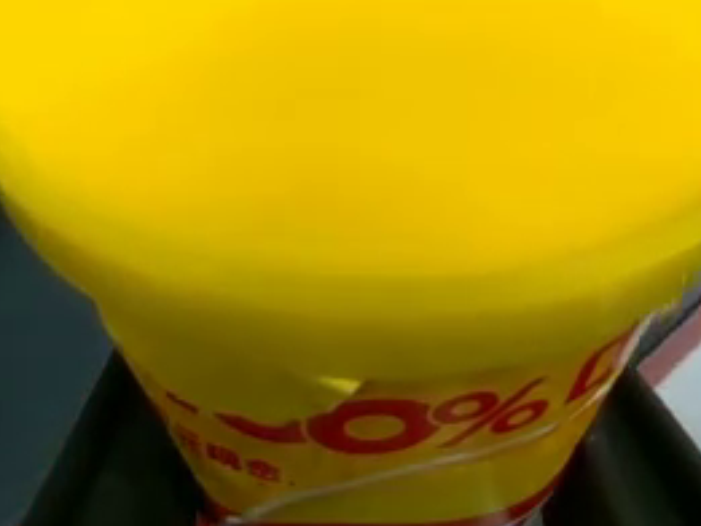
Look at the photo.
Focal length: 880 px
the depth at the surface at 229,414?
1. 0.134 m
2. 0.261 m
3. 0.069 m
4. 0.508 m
3
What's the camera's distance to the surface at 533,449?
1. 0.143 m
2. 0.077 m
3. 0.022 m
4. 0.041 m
2
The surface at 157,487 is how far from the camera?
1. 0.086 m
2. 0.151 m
1
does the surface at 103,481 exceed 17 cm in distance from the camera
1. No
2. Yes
1
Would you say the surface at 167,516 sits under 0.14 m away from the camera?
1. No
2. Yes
2
